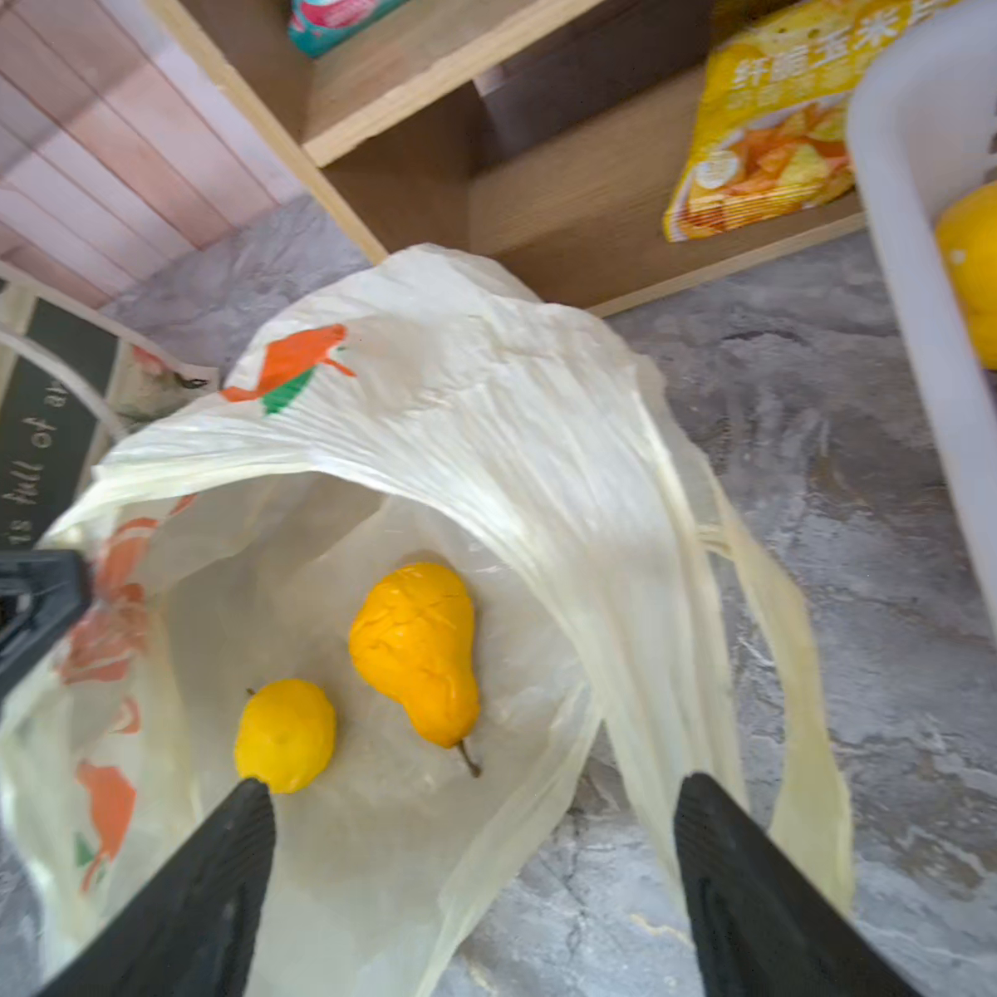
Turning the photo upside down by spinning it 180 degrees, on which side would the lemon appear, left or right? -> right
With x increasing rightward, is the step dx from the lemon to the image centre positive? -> yes
